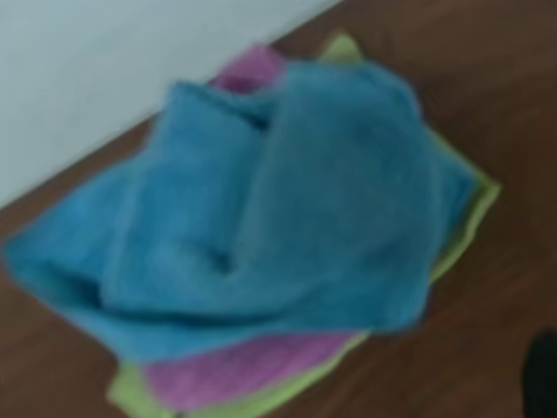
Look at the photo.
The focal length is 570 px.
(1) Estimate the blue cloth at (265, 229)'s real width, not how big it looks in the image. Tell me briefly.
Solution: Just about 4.6 inches.
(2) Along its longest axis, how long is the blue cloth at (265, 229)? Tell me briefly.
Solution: Looks like 10.3 inches.
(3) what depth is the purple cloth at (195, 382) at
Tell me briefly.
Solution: Depth: 10.6 inches.
